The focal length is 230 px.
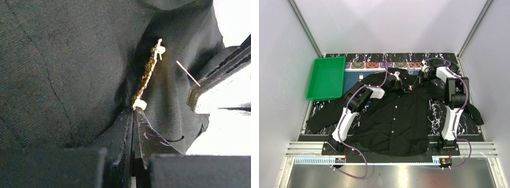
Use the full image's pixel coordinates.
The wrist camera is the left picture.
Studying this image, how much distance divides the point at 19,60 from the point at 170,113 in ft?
0.368

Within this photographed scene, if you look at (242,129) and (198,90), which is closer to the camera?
(198,90)

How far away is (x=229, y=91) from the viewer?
0.126 meters

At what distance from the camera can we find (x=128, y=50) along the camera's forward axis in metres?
0.133

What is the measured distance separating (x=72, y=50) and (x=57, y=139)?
0.112ft

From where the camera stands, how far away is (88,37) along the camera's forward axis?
0.097 m

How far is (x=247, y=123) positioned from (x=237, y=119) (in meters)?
0.027

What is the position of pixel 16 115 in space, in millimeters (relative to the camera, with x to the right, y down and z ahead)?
(-32, 6, 70)

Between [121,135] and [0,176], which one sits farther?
[121,135]

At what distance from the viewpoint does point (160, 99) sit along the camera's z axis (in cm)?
15.4

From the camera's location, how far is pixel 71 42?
0.089 m

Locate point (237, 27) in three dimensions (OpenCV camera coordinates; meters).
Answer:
(0.248, -0.146, 0.494)

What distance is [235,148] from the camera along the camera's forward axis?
2.214 ft

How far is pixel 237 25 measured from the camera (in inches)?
19.41

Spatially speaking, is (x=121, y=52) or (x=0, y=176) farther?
(x=121, y=52)

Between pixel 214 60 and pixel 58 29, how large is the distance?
0.267 metres

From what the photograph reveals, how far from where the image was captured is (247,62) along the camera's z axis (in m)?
0.121
